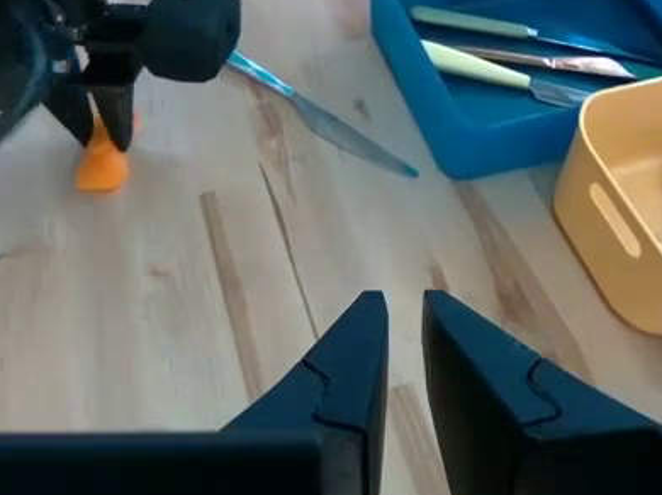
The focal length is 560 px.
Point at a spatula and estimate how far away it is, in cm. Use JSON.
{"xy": [104, 166], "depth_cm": 35.2}
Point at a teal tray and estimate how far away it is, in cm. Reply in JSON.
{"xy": [501, 127], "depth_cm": 32.1}
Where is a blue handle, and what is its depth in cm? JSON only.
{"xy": [267, 78], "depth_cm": 40.5}
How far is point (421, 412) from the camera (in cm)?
29.7
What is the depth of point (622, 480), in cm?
4.4
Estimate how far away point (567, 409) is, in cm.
6.3
